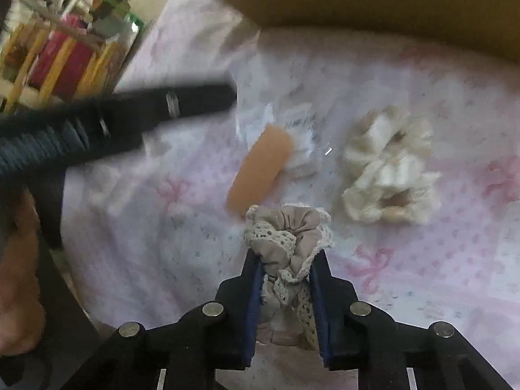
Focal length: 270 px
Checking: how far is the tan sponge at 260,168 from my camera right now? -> ~147 mm.
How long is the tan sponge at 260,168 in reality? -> ~58 mm.
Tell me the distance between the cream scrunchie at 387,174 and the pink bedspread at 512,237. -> ~79 mm.
